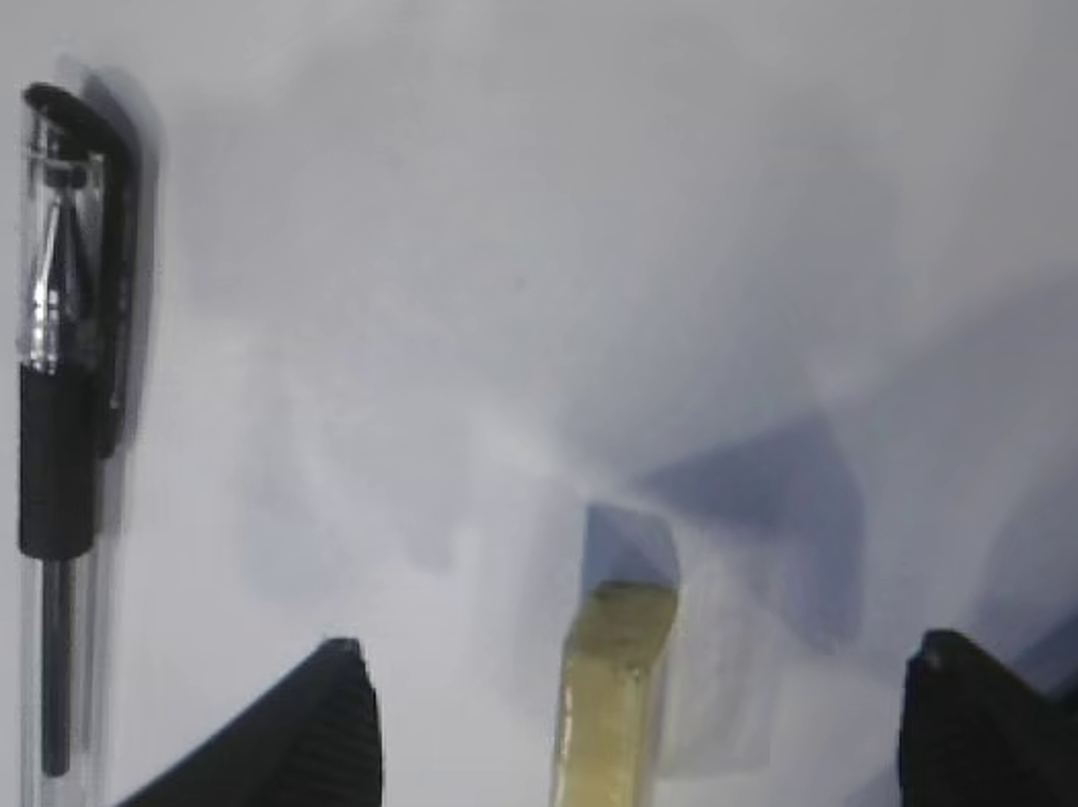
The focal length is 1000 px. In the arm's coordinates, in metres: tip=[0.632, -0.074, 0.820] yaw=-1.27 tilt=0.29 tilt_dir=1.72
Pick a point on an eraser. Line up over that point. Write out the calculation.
Eraser: at (604, 748)
Going straight down, the gripper lands at: (639, 650)
Offset right in the picture ≈ -0.003 m
Offset up in the picture ≈ -0.012 m
Picture right, in the arm's axes = (cos(yaw), sin(yaw)) = (cos(-1.27), sin(-1.27)) = (0.296, -0.955)
Picture up, in the arm's axes = (-sin(yaw), cos(yaw)) = (0.955, 0.296)
Move = offset right × picture right + offset up × picture up = -0.003 × (0.296, -0.955) + (-0.012) × (0.955, 0.296) = (-0.012, -0.001) m
New position = tip + move = (0.632, -0.074) + (-0.012, -0.001) = (0.620, -0.075) m
Distance to move = √((-0.012)² + (-0.001)²) = 0.012 m
Lined up already (within 0.02 m)? 0.012 < 0.02, so yes
